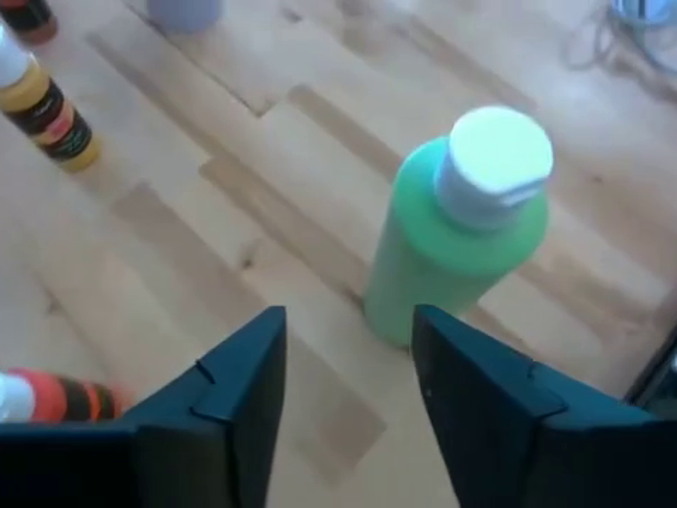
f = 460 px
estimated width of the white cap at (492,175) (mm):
26
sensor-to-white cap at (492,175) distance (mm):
117
